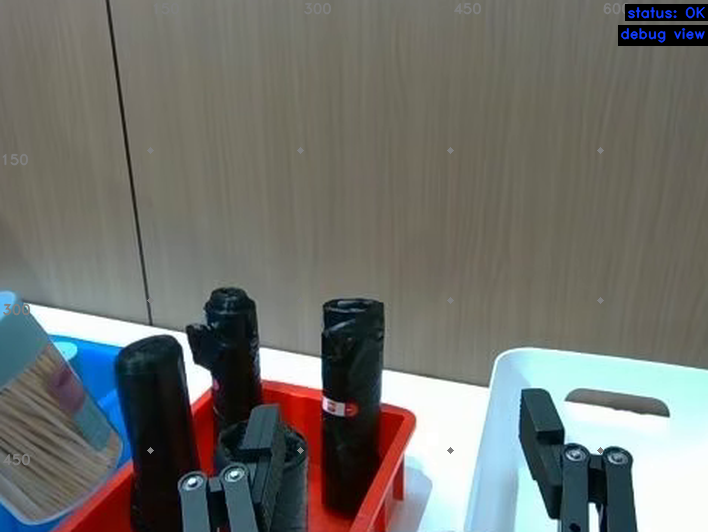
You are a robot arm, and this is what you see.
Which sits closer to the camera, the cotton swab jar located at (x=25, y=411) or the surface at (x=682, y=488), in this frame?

The cotton swab jar located at (x=25, y=411).

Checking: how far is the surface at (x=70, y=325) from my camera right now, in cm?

77.8 centimeters.

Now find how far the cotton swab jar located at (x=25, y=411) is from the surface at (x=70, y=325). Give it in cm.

60.0 centimeters.

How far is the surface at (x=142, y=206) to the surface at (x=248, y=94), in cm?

20.4 centimeters.

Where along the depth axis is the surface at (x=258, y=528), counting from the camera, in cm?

13.3 centimeters.

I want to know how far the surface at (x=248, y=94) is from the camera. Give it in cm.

60.4 centimeters.

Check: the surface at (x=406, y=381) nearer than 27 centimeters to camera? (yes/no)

No.

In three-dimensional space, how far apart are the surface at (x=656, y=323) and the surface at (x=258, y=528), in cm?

51.1 centimeters.

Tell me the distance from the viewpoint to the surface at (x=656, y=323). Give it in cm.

54.0 centimeters.

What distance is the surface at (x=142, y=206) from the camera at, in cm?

70.5 centimeters.

